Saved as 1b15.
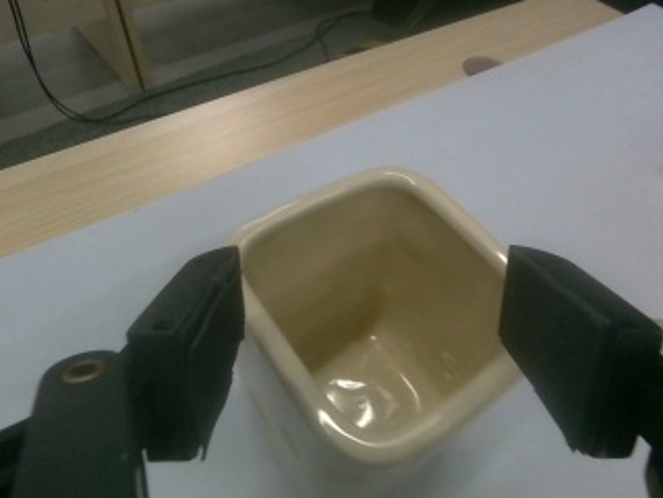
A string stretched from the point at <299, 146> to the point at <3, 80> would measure 156.3 cm.
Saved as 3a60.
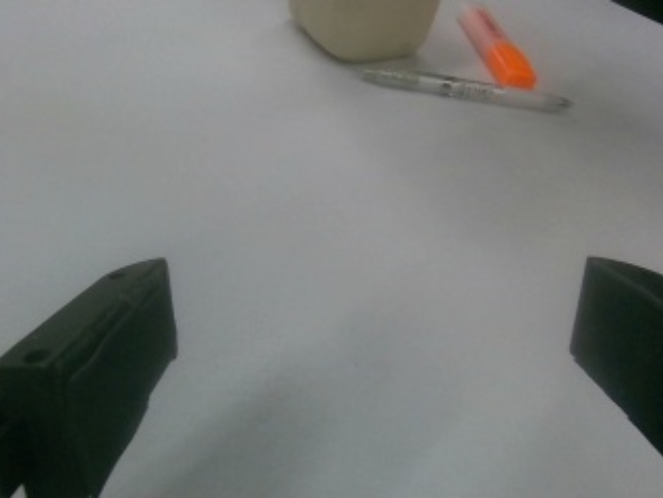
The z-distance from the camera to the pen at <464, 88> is 28.7 cm.
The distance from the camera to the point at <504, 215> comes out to 22.5 cm.
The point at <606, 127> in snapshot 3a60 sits 30.6 cm from the camera.
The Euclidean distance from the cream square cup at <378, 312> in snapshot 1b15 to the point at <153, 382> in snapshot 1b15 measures 16.3 cm.
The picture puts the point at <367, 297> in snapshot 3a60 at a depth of 17.6 cm.
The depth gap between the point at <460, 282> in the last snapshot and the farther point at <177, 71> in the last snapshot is 6.2 cm.
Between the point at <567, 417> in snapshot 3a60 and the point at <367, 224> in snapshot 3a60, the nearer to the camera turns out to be the point at <567, 417> in snapshot 3a60.
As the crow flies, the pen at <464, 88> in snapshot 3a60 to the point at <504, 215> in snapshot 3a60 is 10.6 cm.
